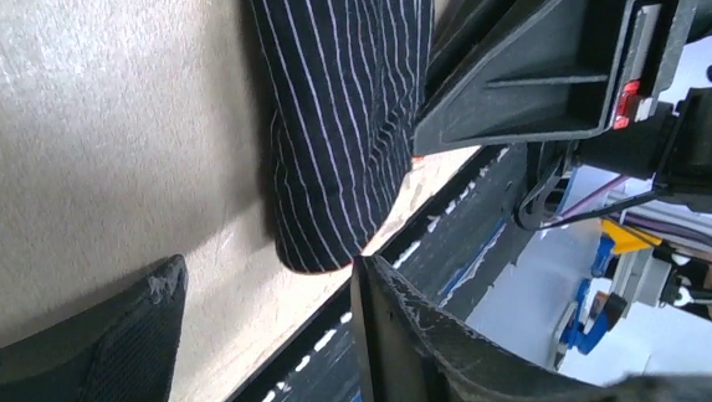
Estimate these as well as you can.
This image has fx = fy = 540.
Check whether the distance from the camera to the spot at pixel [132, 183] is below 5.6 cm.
No.
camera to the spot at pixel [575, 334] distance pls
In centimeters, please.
90.7 cm.
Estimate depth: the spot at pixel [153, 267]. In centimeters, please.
14.1 cm.
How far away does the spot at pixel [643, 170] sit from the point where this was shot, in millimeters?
422 mm.
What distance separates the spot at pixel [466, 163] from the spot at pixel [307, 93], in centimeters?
19.1 cm.
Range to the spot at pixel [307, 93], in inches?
5.5 in.
